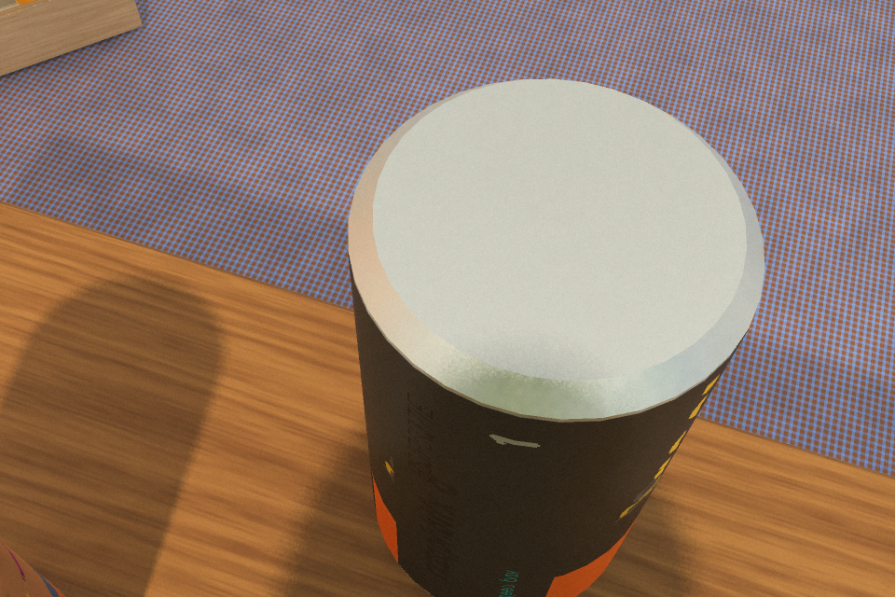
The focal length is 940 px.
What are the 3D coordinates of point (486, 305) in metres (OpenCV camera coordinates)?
(0.006, 0.001, 0.137)

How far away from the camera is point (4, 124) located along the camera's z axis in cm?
143.9

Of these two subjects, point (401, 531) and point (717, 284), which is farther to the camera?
point (401, 531)

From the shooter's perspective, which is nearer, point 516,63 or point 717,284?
point 717,284

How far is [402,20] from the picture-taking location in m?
1.58

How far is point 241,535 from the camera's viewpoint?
0.24 metres

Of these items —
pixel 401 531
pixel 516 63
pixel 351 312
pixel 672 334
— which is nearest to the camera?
pixel 672 334

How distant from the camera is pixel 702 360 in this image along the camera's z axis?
136 millimetres

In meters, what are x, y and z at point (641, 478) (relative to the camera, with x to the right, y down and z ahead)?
(0.034, 0.032, 0.166)

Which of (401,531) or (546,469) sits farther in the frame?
(401,531)

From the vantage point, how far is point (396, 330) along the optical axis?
13.8 centimetres

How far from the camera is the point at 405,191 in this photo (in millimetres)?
148

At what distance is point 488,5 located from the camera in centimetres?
161.2

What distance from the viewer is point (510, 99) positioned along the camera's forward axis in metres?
0.16

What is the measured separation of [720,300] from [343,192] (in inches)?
50.14

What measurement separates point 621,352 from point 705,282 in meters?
0.02

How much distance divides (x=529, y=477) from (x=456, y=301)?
1.32 inches

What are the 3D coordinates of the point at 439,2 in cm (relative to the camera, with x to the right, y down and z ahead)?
(-1.4, -50.5, 161.2)

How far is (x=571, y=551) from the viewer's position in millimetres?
189

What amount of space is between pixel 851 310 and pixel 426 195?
1287mm

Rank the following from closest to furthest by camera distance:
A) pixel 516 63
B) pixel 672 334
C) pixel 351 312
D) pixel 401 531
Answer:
1. pixel 672 334
2. pixel 401 531
3. pixel 351 312
4. pixel 516 63
